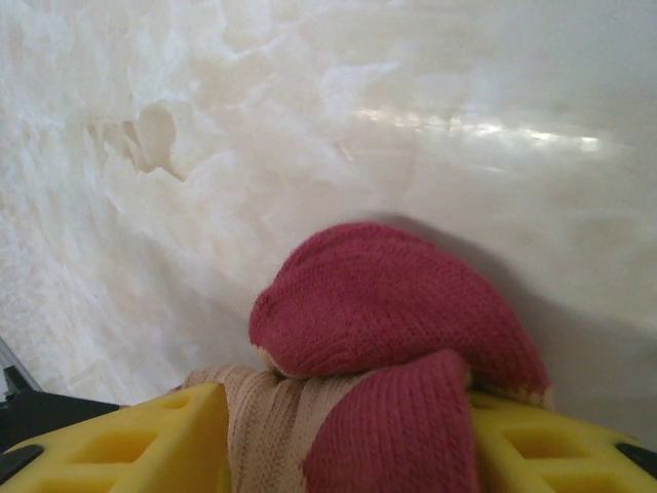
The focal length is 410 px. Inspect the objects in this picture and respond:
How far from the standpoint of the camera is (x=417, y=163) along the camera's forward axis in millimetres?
91

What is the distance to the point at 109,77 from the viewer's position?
0.167 m

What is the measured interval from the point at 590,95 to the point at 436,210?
0.115 ft

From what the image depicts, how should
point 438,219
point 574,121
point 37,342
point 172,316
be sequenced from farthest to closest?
1. point 37,342
2. point 172,316
3. point 438,219
4. point 574,121

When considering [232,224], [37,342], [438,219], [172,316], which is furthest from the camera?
[37,342]

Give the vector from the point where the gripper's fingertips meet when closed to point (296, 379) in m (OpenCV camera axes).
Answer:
(-0.009, -0.001, 0.014)

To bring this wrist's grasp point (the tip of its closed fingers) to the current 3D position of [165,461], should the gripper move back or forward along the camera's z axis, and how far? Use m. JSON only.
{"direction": "back", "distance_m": 0.033}

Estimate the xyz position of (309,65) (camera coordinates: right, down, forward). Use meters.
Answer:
(-0.005, -0.048, 0.103)

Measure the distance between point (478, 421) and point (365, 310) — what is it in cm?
3.2

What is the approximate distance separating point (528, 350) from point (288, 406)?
59 millimetres

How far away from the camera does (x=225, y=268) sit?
0.149 meters

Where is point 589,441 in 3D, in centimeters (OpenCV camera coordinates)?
(4.2, 3.1, 6.5)

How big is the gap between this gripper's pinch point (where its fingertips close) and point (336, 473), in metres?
0.021

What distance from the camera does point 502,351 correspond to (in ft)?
0.251

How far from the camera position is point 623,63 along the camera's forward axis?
0.064 meters

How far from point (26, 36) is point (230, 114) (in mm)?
169

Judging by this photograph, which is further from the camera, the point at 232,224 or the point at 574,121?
the point at 232,224

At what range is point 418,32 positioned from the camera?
84mm

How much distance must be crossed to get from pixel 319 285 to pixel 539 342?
0.165 ft

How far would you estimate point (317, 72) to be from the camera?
0.334ft

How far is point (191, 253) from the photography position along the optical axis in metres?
0.160

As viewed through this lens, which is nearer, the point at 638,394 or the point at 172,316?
the point at 638,394

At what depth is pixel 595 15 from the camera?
6.5 centimetres

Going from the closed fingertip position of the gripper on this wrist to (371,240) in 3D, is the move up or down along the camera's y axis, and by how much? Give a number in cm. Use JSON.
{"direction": "up", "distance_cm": 3.8}

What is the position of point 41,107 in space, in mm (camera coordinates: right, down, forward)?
(-160, -80, 222)

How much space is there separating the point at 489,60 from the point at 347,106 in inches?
1.35

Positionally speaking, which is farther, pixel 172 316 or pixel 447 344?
pixel 172 316
